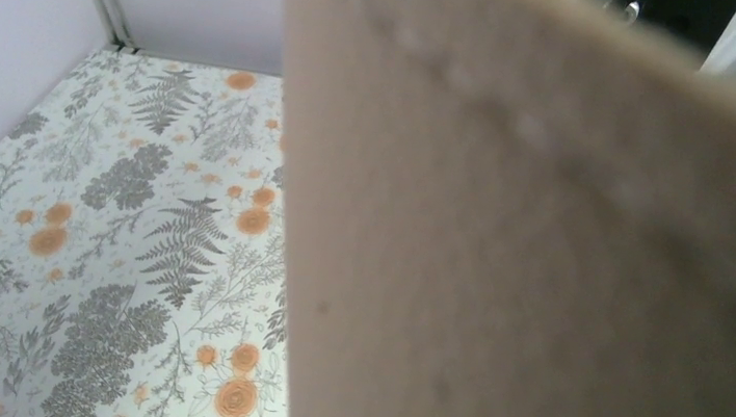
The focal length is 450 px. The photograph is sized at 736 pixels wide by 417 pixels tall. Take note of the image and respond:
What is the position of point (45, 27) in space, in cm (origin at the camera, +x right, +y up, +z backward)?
(-48.2, 27.0, -67.4)

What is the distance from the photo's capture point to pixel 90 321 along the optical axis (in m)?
0.472

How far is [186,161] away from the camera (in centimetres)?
62.2

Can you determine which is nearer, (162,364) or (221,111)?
(162,364)

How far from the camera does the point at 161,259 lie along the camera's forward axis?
0.523 meters

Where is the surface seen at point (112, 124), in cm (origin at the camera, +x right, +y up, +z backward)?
(-37.3, 12.3, -65.8)

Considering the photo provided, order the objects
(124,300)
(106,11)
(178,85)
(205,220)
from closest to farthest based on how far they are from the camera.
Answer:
(124,300) < (205,220) < (178,85) < (106,11)

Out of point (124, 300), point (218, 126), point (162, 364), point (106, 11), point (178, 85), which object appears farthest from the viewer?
point (106, 11)

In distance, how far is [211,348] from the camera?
1.513ft

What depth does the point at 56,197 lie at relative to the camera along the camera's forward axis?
0.572 meters

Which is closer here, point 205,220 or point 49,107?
point 205,220

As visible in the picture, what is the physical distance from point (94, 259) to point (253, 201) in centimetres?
19.3

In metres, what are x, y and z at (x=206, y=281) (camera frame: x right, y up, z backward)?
(-0.183, -0.083, -0.510)

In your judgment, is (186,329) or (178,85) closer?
(186,329)

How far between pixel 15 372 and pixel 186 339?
0.160 meters

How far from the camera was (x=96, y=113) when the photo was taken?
2.200ft

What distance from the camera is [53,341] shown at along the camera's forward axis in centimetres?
45.6

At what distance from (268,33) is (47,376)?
0.595m

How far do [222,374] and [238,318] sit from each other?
0.061 m

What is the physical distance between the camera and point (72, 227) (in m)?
0.543

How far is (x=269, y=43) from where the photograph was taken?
792 mm

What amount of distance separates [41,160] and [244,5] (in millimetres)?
386

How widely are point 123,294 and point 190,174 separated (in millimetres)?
185
